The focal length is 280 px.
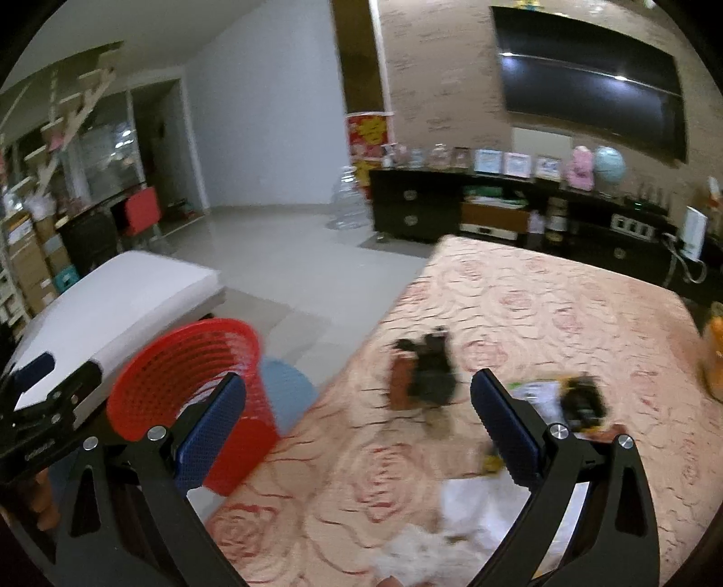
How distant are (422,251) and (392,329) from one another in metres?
1.190

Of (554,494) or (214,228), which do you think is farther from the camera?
(214,228)

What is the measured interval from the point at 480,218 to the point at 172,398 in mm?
1417

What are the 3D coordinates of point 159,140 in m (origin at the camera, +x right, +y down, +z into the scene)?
(-3.190, -2.532, 3.067)

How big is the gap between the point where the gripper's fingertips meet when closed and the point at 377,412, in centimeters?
16.6

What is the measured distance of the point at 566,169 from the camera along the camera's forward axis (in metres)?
0.938

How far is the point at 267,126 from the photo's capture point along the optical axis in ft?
6.896

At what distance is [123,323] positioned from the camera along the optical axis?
0.419 metres

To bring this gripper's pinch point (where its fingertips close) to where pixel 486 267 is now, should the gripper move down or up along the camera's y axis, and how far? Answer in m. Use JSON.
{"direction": "up", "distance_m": 0.097}

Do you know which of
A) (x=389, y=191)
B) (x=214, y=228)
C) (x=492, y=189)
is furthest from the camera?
(x=214, y=228)

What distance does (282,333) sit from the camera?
104.6cm

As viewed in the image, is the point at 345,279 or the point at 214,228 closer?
the point at 345,279

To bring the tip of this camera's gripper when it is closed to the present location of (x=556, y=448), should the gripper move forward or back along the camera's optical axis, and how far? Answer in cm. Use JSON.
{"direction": "back", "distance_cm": 7.6}

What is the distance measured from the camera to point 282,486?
0.676 feet

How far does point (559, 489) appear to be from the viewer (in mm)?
39

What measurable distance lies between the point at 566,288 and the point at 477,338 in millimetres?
247

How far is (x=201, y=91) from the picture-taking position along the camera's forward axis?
222.7 centimetres

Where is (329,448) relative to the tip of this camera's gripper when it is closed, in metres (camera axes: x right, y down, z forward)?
(-0.029, 0.108, 0.111)

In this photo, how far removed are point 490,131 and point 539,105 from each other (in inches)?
15.02

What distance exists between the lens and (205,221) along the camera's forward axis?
2940 mm

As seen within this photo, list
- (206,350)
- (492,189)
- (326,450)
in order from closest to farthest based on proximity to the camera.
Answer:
(326,450) → (206,350) → (492,189)

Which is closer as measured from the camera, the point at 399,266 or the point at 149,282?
the point at 149,282

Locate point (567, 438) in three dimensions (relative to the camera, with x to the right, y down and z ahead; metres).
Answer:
(0.059, 0.040, 0.055)

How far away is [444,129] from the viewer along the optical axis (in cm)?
145.2

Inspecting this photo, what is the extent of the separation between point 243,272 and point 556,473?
1.702 m

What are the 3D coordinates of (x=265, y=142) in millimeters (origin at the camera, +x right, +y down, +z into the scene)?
(-872, -1460, 2220)

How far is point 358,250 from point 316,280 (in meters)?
0.366
